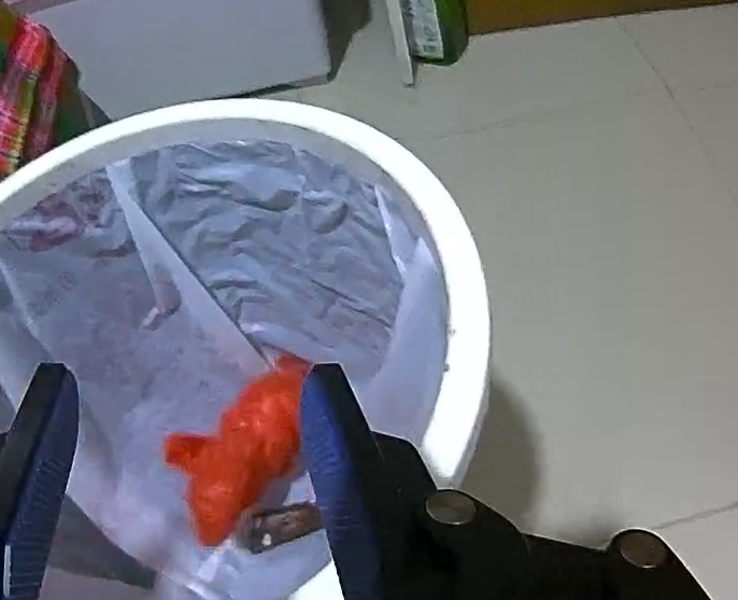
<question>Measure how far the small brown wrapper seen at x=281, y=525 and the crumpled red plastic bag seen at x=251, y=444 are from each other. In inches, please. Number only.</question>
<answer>2.0</answer>
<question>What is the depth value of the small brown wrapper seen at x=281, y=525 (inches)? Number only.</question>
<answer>13.5</answer>
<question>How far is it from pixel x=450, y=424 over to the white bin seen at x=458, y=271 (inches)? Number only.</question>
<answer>2.0</answer>
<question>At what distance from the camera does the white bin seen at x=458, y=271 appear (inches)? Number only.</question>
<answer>8.0</answer>
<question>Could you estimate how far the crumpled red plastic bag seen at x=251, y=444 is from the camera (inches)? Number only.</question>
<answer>14.3</answer>
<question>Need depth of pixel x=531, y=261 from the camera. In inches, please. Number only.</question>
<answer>31.6</answer>
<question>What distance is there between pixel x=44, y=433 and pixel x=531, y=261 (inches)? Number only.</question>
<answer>29.8</answer>
